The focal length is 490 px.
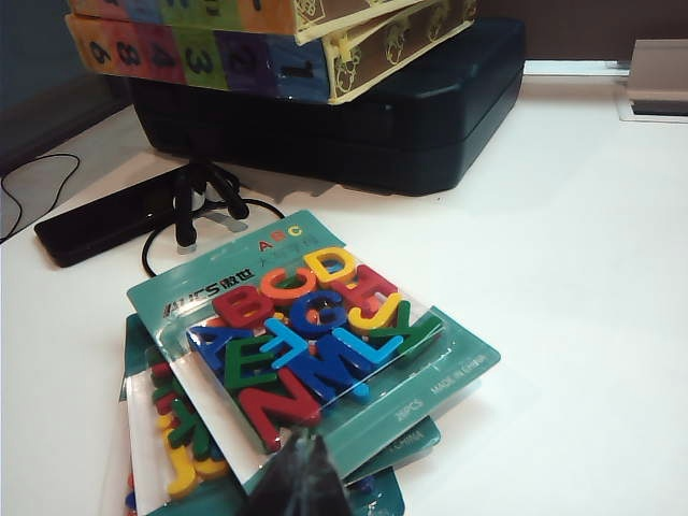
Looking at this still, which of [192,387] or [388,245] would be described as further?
[388,245]

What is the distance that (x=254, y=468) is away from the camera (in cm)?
20.0

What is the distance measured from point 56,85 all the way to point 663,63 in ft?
3.357

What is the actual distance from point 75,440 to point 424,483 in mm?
177

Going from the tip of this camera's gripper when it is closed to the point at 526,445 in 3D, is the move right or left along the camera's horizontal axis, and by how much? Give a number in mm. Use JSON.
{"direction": "right", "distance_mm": 90}

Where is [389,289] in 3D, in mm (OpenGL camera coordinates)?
(20, -17, -265)

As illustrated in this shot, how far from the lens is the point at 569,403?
0.244m

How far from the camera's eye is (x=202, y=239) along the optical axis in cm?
39.7

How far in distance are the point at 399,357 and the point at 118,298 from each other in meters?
0.219

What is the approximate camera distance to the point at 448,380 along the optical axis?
0.746 ft

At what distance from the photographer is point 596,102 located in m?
0.563

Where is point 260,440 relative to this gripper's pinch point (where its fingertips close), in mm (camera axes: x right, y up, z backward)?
(-30, -38, -111)

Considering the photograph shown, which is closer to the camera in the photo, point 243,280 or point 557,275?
point 243,280

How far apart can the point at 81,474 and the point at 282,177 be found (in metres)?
0.310

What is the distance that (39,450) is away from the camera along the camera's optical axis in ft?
0.811

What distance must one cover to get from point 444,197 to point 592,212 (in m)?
0.116

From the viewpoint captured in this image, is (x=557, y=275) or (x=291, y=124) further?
(x=291, y=124)

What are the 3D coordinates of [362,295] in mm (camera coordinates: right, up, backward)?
(5, -19, -264)

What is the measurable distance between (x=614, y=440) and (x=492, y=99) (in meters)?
0.329

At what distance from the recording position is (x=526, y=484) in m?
0.213

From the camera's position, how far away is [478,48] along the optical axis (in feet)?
1.475

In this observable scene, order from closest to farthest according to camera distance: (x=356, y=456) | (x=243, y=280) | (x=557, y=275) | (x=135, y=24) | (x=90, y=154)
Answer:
(x=356, y=456) → (x=243, y=280) → (x=557, y=275) → (x=135, y=24) → (x=90, y=154)

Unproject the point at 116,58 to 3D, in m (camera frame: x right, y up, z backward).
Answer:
(-0.214, 0.182, -0.444)

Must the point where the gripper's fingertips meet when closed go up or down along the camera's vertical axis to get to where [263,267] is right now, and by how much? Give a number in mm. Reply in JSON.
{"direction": "up", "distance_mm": 33}

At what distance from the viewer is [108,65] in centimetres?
45.5

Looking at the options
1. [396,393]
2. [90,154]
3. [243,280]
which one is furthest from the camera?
[90,154]

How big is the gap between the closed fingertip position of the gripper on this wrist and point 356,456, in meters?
0.115
